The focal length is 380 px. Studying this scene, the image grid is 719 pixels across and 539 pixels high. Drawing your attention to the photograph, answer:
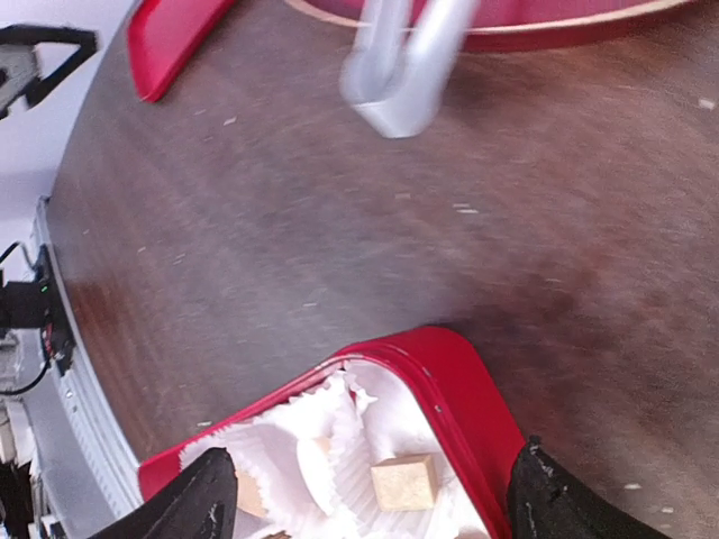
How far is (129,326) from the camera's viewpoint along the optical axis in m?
0.269

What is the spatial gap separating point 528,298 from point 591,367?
3.6 cm

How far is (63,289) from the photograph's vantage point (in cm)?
36.8

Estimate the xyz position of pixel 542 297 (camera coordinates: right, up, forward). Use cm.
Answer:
(6.5, -1.1, 13.0)

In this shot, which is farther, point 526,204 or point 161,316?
point 161,316

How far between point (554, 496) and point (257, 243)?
0.176m

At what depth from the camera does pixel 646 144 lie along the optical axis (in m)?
0.111

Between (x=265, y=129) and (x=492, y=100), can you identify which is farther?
(x=265, y=129)

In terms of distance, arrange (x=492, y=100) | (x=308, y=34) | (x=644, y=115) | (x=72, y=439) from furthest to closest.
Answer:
(x=72, y=439), (x=308, y=34), (x=492, y=100), (x=644, y=115)

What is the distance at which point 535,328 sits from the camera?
5.13 inches

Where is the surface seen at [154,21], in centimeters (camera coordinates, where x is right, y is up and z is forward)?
(-22.6, 26.3, 30.7)

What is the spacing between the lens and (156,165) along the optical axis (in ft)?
0.855

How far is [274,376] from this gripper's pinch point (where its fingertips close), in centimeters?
10.6

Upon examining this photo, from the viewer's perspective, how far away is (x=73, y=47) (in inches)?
13.82

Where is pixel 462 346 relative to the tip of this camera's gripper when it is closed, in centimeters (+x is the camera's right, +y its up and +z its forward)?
(3.4, 2.5, 4.3)

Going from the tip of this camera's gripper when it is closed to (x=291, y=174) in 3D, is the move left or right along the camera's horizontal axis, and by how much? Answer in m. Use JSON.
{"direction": "left", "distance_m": 0.039}

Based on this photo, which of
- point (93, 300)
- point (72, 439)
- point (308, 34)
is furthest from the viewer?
point (72, 439)

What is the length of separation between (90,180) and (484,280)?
16.38 inches

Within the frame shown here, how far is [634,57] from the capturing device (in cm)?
11.2

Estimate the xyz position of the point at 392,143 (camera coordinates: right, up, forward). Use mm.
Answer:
(12, 55, 163)

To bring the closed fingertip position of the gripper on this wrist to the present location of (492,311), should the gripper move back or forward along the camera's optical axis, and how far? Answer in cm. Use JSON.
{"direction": "forward", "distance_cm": 4.7}

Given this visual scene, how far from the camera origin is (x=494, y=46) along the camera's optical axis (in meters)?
0.135

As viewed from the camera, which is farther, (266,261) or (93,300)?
(93,300)

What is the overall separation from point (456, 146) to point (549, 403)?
108mm

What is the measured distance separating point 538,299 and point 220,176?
18.7cm

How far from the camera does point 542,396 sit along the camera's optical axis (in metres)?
0.127

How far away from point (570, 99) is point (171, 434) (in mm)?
313
